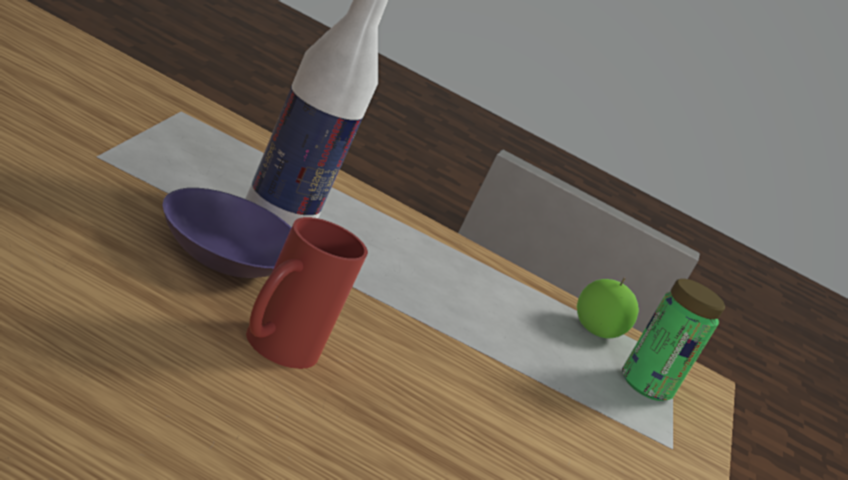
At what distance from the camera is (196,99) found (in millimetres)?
1455

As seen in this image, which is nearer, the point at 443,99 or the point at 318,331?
the point at 318,331

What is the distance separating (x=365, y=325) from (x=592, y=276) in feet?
9.40

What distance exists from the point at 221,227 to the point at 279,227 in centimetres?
5.6

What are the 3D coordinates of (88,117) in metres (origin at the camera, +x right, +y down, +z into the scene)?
(-0.360, -0.131, 1.269)

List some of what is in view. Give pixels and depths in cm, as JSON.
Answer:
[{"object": "mug", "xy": [305, 292], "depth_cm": 96.5}]

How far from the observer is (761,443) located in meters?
3.69

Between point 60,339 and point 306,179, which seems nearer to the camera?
point 60,339

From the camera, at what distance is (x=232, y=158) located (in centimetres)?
133.7

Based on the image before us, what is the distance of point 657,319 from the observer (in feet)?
4.03

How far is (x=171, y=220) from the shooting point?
106.2 centimetres

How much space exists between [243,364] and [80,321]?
0.440 ft

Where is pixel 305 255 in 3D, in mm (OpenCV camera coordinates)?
(-96, 13, 956)

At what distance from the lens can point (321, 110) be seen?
3.706 feet

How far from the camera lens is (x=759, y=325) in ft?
15.38

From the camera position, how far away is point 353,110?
113.9 cm

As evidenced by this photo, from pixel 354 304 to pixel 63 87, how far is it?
43.7cm

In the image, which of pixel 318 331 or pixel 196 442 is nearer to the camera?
pixel 196 442
